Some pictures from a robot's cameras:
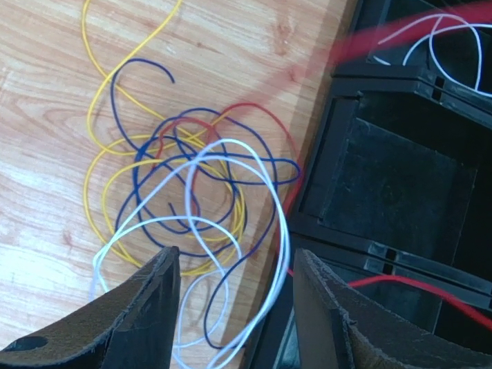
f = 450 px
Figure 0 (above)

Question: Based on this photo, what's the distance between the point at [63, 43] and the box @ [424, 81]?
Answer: Just about 24.3 cm.

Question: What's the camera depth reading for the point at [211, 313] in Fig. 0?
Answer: That's 33.1 cm.

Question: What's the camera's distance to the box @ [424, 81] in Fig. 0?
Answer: Maybe 30.2 cm.

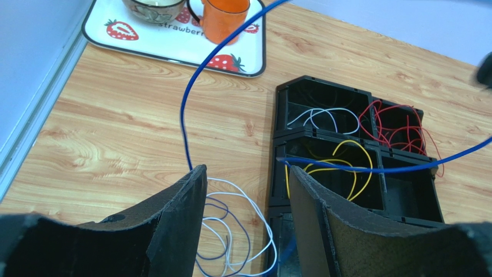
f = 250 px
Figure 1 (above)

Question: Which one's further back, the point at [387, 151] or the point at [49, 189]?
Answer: The more distant is the point at [387, 151].

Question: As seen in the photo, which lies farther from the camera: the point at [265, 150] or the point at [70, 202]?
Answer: Probably the point at [265, 150].

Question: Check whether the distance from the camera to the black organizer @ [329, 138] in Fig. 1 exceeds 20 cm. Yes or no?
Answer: yes

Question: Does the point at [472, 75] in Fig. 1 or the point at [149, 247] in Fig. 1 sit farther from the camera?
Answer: The point at [472, 75] in Fig. 1 is the more distant one.

